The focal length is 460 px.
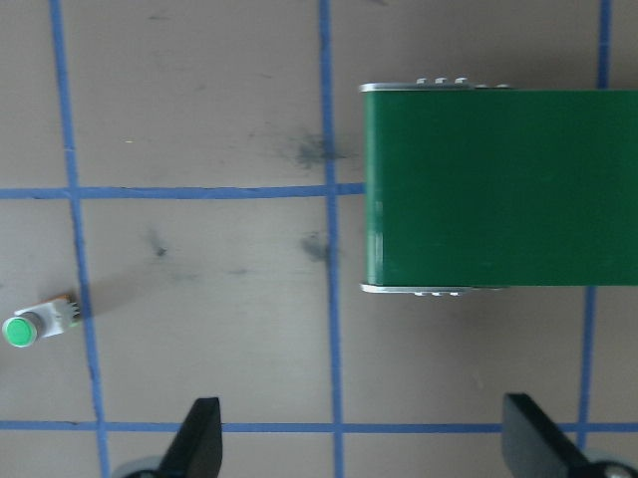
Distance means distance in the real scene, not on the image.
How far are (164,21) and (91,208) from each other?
18.4 cm

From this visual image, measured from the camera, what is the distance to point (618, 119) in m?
0.341

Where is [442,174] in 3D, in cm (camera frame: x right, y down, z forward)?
(8.9, -4.7, 35.1)

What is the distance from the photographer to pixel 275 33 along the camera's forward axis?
15.90 inches

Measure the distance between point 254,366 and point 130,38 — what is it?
1.065 ft

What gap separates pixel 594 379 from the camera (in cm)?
44.3

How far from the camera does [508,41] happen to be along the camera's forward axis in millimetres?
398

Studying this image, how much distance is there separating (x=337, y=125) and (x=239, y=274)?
0.166 m

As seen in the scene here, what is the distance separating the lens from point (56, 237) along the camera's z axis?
43.8cm

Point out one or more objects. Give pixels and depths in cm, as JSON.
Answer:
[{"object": "button", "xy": [39, 323], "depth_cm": 40.1}]

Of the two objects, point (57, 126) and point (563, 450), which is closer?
point (563, 450)

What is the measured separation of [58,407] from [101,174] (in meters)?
0.243

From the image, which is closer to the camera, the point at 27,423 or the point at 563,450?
the point at 563,450

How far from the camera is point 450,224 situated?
0.355m

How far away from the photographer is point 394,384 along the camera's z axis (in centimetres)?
45.0

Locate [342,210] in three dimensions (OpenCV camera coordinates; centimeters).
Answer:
(1.6, -2.4, 42.6)

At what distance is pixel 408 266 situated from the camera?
0.359 metres

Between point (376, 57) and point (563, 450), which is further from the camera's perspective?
point (376, 57)
